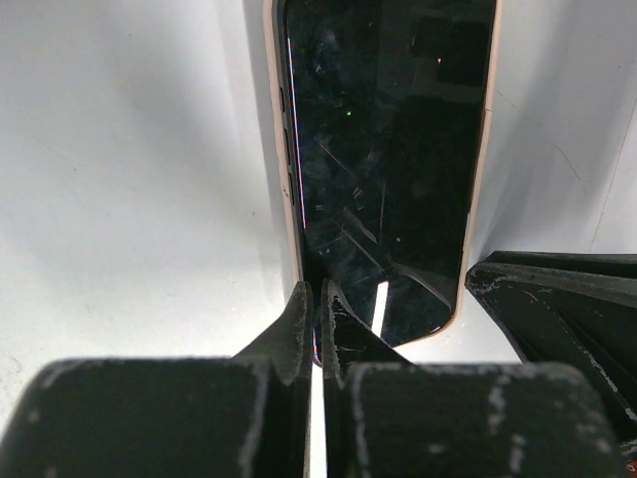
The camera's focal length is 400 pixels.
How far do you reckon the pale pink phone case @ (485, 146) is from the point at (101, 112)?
131 mm
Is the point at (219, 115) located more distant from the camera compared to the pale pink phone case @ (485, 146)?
no
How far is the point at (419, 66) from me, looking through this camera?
122 mm
